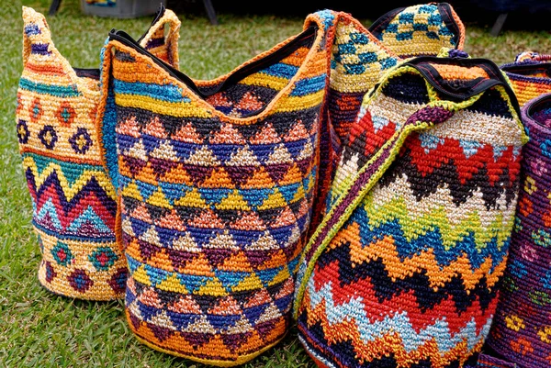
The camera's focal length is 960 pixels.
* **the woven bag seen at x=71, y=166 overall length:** 360 millimetres
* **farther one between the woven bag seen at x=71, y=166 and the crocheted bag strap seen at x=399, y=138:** the woven bag
